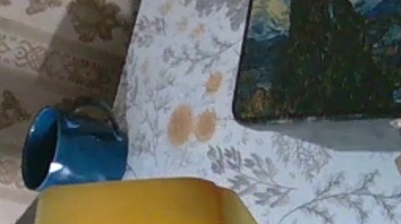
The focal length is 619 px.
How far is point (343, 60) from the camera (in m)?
0.31
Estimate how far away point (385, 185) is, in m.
0.37
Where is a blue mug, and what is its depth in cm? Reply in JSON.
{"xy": [75, 148], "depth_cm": 60.8}
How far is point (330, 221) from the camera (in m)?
0.40
